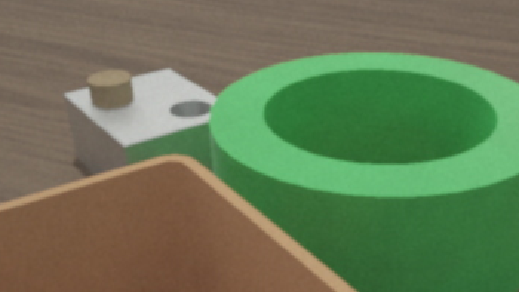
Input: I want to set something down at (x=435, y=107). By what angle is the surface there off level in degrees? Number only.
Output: 90
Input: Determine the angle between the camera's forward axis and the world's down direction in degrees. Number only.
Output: 63
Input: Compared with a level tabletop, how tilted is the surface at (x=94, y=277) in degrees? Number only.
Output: 90
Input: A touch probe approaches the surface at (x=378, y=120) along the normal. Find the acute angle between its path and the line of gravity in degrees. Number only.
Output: 90
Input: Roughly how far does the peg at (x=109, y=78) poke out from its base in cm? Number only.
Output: 1
